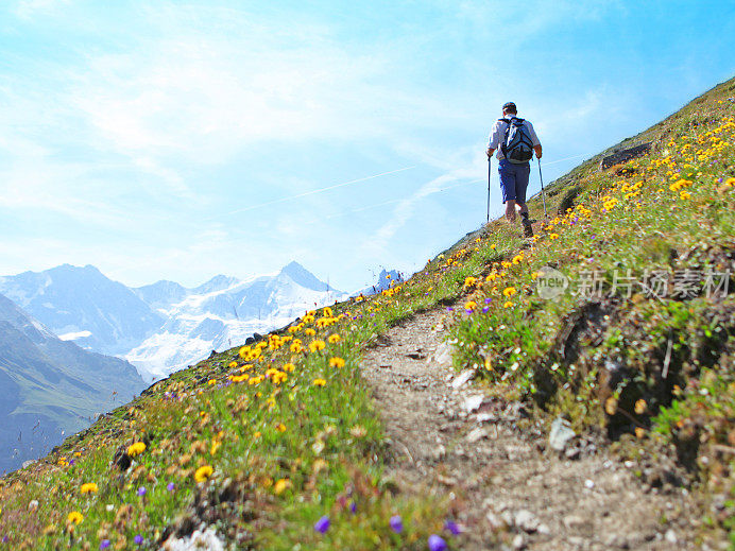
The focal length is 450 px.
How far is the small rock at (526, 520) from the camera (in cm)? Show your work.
Opposite edges: (513, 520), (539, 521)
Physical size ~ 19.7 cm
Size in pixels = sqrt((539 - 513)**2 + (521 - 520)**2) = 26 px
Depth = focal length * physical size / size in pixels = 450 * 19.7 / 26 = 341.0 cm
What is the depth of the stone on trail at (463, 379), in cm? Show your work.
Opposite edges: (453, 388), (474, 369)
Physical size ~ 37.8 cm
Size in pixels = sqrt((474 - 453)**2 + (388 - 369)**2) = 28 px
Depth = focal length * physical size / size in pixels = 450 * 37.8 / 28 = 607.5 cm
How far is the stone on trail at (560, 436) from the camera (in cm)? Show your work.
Opposite edges: (561, 417), (561, 451)
Physical size ~ 34.0 cm
Size in pixels = 451 - 417 = 34 px
Depth = focal length * physical size / size in pixels = 450 * 34.0 / 34 = 450.0 cm
